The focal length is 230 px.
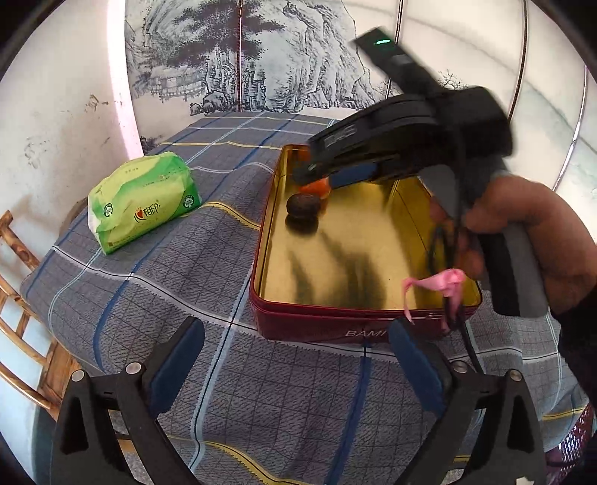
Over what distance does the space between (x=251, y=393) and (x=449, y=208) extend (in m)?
0.168

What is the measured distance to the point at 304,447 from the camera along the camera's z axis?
0.106m

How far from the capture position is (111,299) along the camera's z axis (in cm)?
14.2

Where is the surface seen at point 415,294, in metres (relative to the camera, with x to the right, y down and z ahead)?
(0.113, 0.039, 0.196)

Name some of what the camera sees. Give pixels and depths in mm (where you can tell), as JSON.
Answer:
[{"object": "green tissue pack", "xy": [143, 203], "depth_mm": 197}, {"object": "tin", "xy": [348, 249], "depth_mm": 229}, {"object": "wooden chair", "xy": [18, 298]}, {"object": "orange tangerine", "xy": [317, 186]}, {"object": "dark brown round fruit", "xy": [303, 206], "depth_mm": 232}]

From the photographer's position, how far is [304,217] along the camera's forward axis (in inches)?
9.30

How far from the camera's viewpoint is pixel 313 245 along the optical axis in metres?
0.229

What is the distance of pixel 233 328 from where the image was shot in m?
0.163

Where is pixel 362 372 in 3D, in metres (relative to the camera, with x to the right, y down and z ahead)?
(0.047, 0.084, 0.144)

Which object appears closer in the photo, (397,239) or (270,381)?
(270,381)

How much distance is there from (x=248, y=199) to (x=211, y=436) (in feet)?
0.760

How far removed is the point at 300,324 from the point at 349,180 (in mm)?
149

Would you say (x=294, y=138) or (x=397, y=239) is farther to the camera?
(x=294, y=138)

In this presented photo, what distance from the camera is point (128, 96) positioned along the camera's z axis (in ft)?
1.903

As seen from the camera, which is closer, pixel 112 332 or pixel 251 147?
pixel 112 332

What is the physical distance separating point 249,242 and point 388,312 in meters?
0.147

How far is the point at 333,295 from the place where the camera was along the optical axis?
7.53 inches

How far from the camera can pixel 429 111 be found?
3.28 inches
